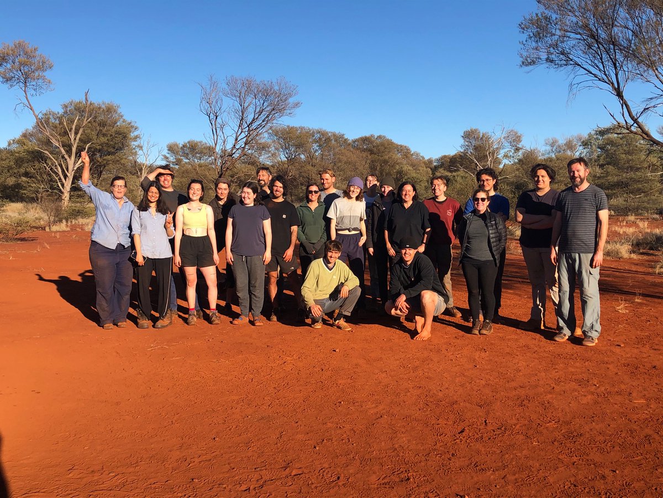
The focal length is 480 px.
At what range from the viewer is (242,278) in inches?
242

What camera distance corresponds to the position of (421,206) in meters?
6.04

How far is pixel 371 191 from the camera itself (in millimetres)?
7387

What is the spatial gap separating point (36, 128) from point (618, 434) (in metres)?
36.3

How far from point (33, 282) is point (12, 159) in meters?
24.9

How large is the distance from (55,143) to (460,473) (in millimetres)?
27165

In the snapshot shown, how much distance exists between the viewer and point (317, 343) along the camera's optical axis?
5508mm

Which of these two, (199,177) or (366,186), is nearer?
(366,186)

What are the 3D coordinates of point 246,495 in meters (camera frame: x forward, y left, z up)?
(2.72, 0.49, -1.40)

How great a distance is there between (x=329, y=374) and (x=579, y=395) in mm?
2181

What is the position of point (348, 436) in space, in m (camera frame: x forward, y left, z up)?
(3.40, -0.12, -1.33)

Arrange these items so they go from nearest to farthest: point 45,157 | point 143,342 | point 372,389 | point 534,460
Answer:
1. point 534,460
2. point 372,389
3. point 143,342
4. point 45,157

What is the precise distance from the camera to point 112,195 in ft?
19.2

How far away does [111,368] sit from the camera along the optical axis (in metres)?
4.74

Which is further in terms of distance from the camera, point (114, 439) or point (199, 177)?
point (199, 177)

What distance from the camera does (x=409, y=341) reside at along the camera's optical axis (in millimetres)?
5574

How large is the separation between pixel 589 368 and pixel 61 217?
2197 centimetres

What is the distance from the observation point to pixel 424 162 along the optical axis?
49.9 metres

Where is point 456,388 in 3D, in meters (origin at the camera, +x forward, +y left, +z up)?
(4.23, -1.10, -1.23)

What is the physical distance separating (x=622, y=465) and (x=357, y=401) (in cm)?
189

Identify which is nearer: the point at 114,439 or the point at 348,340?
the point at 114,439

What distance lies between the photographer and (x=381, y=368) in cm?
472

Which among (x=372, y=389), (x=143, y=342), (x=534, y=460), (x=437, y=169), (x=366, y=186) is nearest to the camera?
(x=534, y=460)
